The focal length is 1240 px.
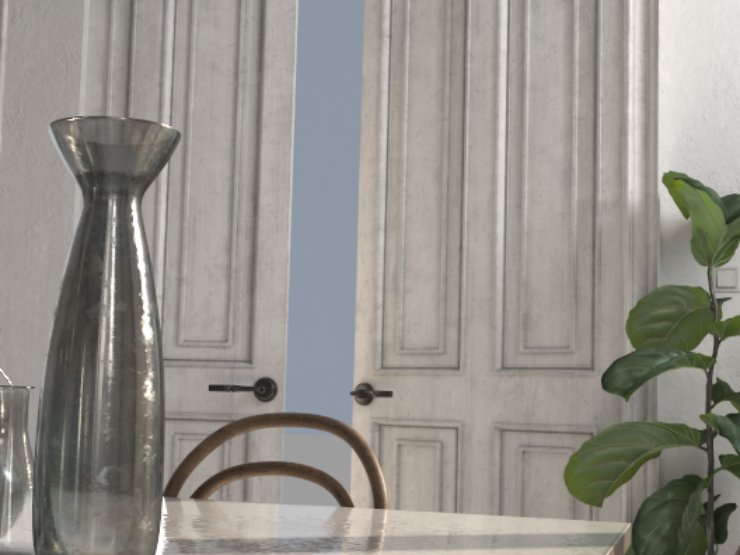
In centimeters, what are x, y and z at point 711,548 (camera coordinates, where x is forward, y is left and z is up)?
(327, -89, -71)

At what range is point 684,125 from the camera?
3790 millimetres

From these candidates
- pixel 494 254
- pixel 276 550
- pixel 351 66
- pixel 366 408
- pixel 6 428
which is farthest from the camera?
pixel 351 66

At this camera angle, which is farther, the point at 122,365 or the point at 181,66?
the point at 181,66

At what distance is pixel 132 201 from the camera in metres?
1.06

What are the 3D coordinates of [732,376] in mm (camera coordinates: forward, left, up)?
(3675, -1053, -288)

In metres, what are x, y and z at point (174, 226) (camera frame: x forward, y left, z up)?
(4.23, 0.67, 0.17)

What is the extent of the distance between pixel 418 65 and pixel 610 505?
1.66 meters

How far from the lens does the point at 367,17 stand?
178 inches

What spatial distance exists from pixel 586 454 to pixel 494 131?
118 centimetres

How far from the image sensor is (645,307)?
3589 millimetres

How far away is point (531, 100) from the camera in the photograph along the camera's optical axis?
4086mm

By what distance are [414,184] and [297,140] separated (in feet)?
135

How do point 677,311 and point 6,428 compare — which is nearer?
point 6,428

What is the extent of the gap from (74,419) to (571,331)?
302cm

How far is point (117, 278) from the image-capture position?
1.03m

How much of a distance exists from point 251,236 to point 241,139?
1.10 ft

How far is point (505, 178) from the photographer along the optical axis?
4.12m

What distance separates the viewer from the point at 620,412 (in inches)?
148

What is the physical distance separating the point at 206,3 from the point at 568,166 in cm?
137

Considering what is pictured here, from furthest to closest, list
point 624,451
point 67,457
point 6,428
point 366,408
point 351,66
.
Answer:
point 351,66
point 366,408
point 624,451
point 6,428
point 67,457

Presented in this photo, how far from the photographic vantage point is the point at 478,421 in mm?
4060

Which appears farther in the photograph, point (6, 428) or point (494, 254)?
point (494, 254)
